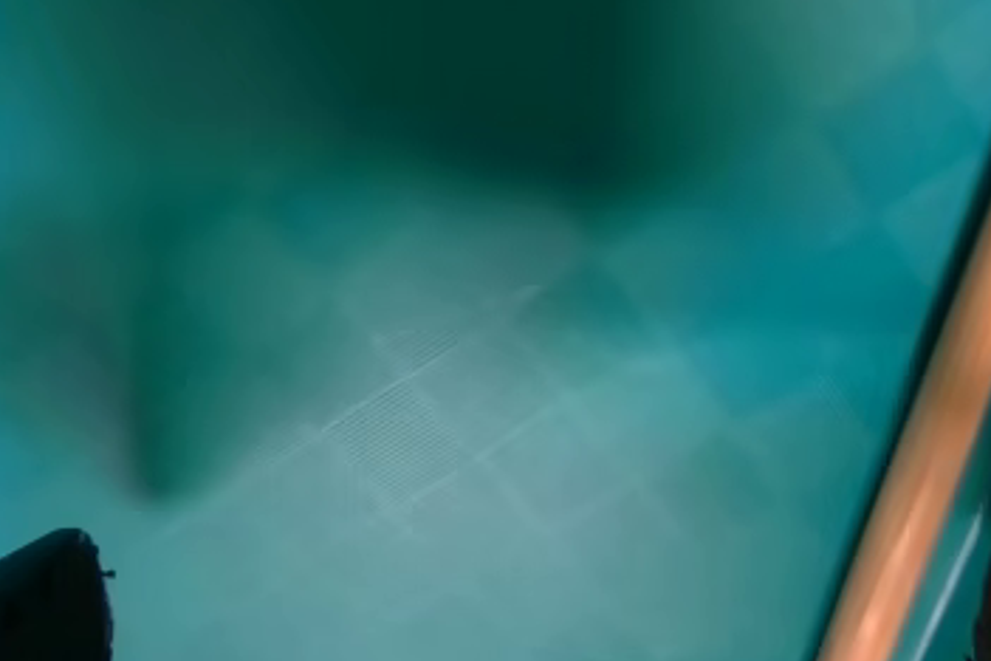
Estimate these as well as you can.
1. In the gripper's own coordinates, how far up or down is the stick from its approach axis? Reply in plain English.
Around 17 mm up, I think.
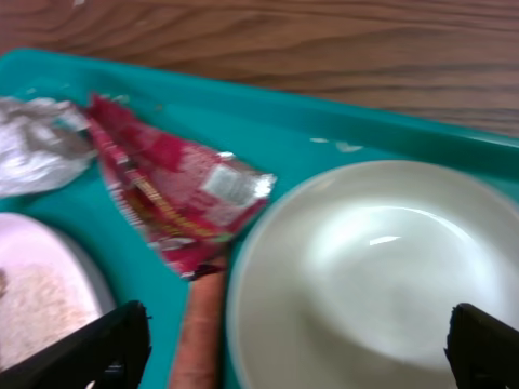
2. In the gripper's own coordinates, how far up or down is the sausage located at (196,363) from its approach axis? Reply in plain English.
Around 79 mm down, I think.
